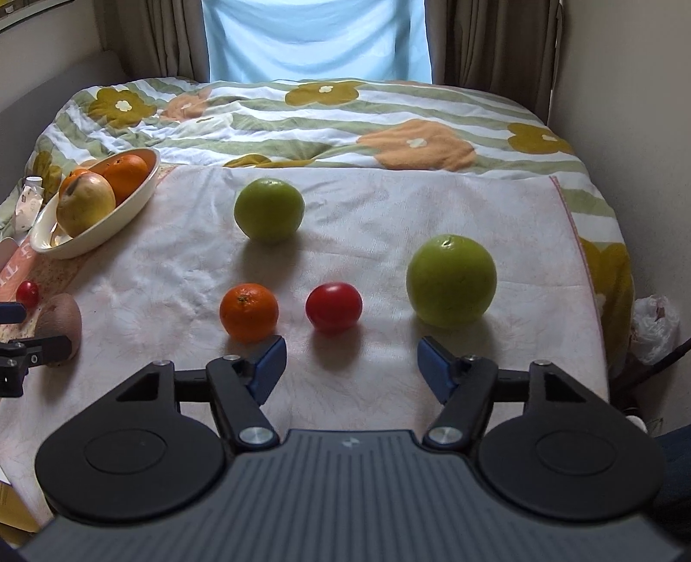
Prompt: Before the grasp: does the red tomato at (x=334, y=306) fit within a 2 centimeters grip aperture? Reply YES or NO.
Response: NO

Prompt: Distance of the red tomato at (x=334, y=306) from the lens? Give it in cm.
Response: about 18.3 centimeters

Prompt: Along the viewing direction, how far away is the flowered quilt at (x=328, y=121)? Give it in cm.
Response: about 83.6 centimeters

